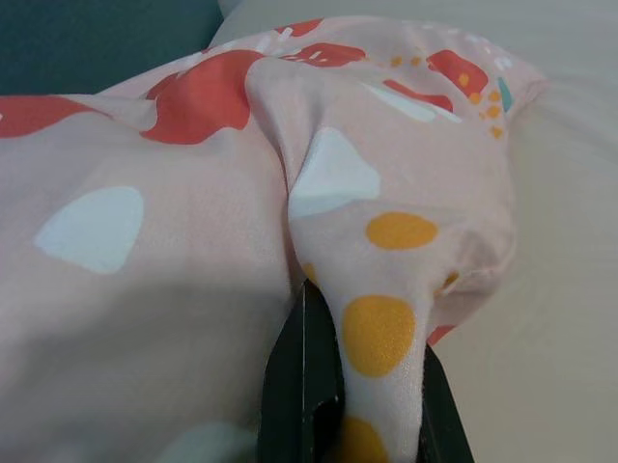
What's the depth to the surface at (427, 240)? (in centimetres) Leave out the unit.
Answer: 8.1
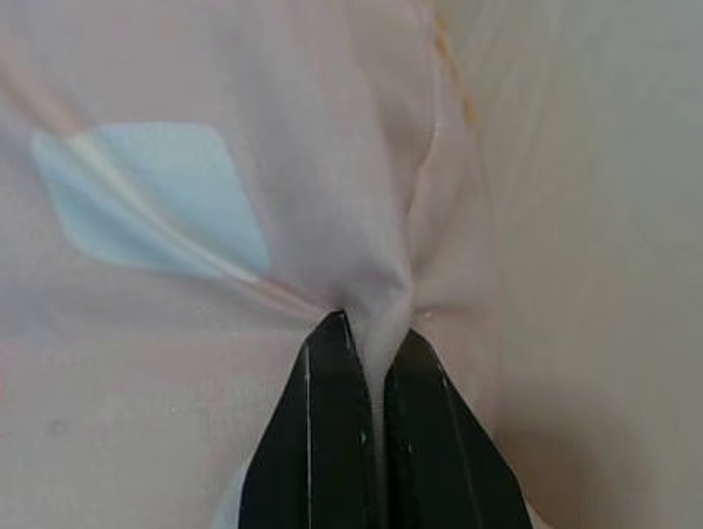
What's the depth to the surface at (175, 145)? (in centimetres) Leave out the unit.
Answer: 11.4
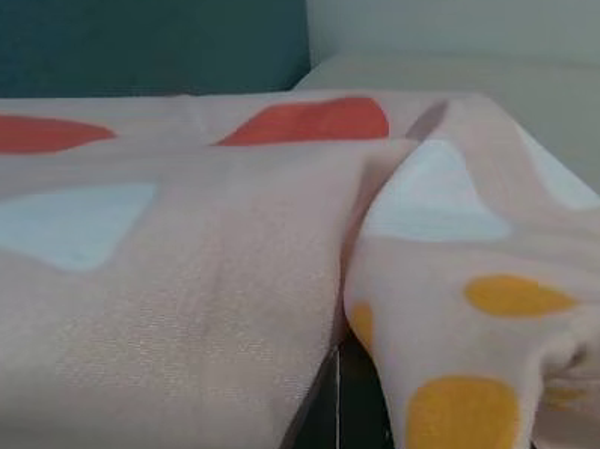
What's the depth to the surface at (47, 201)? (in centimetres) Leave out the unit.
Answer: 9.6
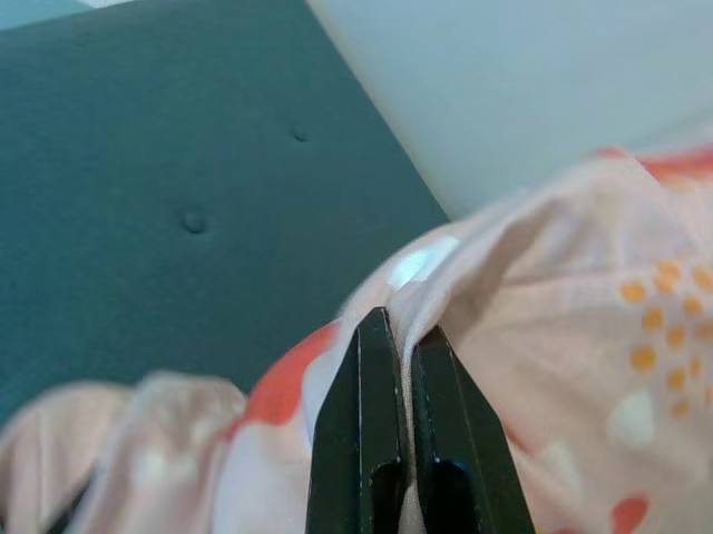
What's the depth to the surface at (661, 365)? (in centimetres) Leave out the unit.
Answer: 12.2
